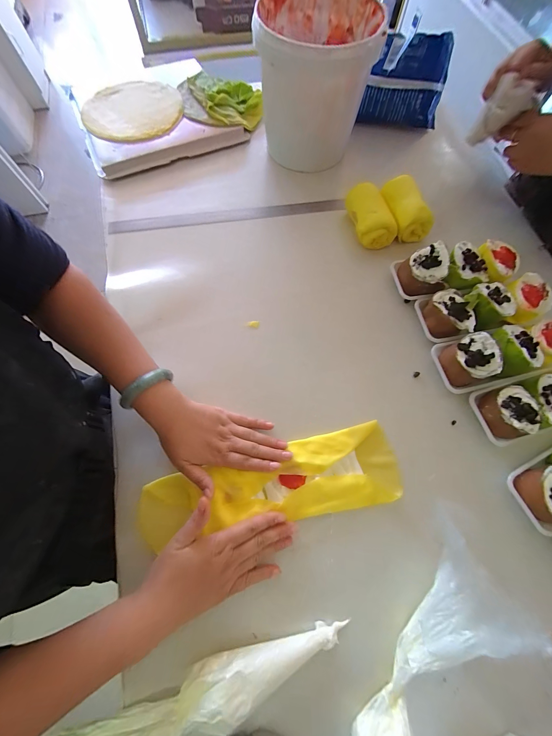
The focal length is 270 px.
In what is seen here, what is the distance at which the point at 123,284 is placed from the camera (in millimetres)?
451

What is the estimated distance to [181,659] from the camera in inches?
12.07

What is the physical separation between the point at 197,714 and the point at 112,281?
54.5 cm

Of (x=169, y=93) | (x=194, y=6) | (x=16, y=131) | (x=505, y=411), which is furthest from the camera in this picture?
(x=16, y=131)

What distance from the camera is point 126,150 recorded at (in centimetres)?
55.4

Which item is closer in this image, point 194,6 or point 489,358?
point 489,358

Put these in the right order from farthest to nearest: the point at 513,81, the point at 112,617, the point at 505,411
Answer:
the point at 513,81 > the point at 505,411 > the point at 112,617

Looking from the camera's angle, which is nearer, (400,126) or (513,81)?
(513,81)

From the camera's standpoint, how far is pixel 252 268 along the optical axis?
497mm

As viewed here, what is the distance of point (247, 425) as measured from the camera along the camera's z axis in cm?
38.0

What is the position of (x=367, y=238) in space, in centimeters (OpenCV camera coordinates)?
(16.4, -23.1, 48.8)

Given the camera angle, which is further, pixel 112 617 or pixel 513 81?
pixel 513 81

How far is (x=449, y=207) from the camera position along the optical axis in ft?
2.00

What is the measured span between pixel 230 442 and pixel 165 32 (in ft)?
7.12

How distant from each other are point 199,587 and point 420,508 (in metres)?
0.29

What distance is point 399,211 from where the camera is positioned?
494mm

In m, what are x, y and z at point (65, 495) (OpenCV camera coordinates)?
(-0.213, 0.129, 0.276)

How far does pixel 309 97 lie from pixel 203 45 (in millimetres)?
1441

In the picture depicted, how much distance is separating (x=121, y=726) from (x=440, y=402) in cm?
53.3

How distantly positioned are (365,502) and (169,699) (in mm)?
295

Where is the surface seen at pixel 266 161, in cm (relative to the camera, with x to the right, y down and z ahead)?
(-1.9, -44.6, 58.9)

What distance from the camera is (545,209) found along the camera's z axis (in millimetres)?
509

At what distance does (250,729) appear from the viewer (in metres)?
0.29
